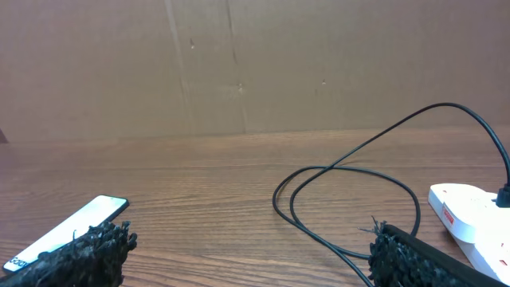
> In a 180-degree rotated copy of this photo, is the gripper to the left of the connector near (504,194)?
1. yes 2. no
2
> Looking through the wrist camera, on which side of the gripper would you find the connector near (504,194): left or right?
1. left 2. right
2
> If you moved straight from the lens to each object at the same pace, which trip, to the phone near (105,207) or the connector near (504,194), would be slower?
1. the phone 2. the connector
1
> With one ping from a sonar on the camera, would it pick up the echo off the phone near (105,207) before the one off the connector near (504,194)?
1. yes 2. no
2
